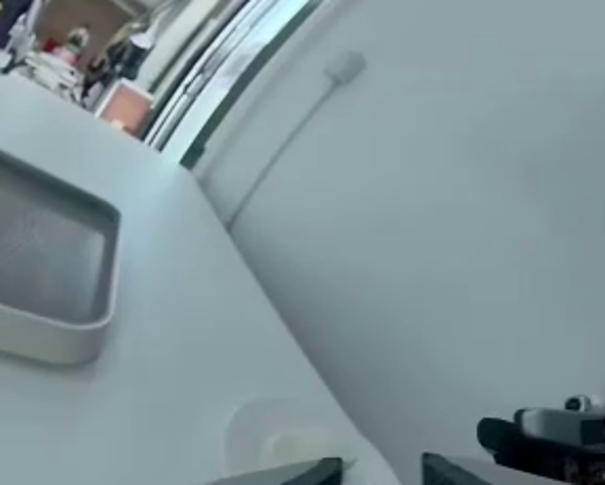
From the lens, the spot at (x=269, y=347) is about 13.2 inches away.
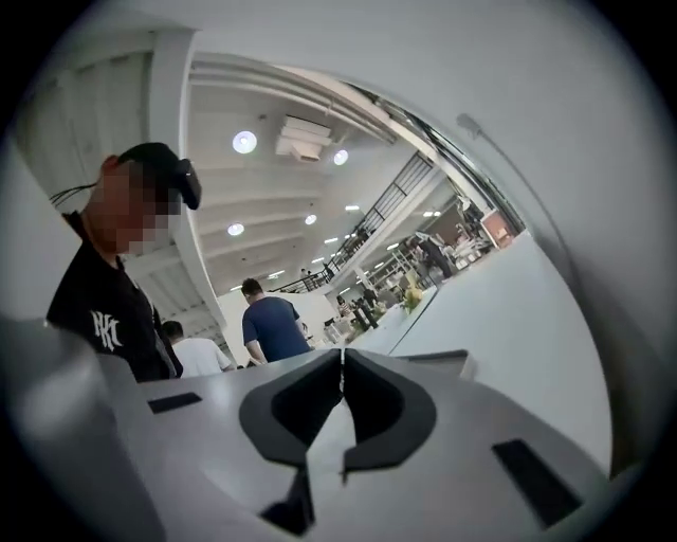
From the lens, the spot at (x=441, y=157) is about 123.7 inches away.
